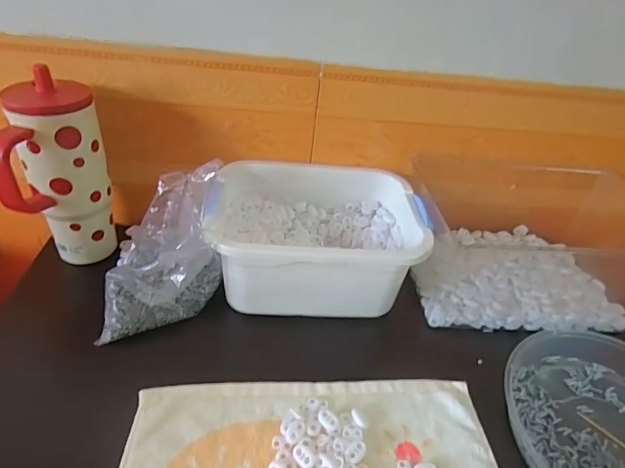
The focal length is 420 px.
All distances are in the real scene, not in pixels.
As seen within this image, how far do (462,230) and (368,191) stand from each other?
16.8cm

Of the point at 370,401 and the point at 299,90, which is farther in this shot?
the point at 299,90

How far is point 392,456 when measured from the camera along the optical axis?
0.38 m

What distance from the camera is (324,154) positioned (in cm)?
57.4

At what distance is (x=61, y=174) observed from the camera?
46.1cm

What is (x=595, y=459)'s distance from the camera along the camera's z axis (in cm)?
40.3

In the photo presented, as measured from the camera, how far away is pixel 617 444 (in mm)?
420

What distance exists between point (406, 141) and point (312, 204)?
15.6 centimetres

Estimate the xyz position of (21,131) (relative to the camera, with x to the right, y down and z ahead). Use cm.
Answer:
(-29.7, -10.4, 42.3)

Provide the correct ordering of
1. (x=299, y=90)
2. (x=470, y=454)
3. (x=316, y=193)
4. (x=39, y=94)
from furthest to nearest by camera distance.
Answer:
1. (x=316, y=193)
2. (x=299, y=90)
3. (x=39, y=94)
4. (x=470, y=454)

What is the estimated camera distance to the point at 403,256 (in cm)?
44.7

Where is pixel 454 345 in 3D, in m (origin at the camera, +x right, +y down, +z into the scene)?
(0.189, 0.148, 0.551)

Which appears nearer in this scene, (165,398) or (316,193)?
(165,398)

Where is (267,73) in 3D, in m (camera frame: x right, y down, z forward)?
(-0.055, -0.198, 0.510)

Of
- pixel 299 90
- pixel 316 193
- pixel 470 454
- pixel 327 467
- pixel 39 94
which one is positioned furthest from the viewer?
pixel 316 193

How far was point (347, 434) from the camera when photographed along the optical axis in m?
0.39

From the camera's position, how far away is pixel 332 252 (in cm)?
43.6

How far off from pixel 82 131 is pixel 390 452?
46.0cm

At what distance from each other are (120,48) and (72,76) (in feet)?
0.22

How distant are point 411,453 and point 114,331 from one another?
12.95 inches

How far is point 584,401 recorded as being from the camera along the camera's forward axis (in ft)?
1.50

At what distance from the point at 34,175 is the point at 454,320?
51.9 cm
